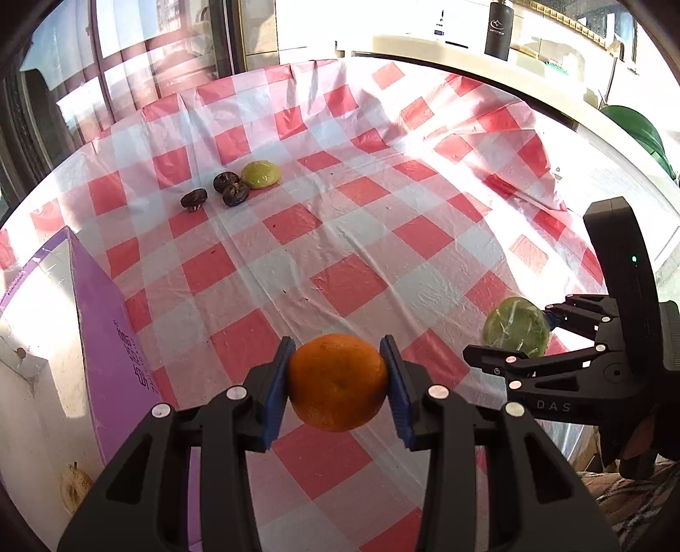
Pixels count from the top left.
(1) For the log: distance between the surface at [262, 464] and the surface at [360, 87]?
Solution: 57.4cm.
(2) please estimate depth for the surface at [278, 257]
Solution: 27.4cm.
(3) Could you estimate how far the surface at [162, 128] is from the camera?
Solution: 26.1cm.
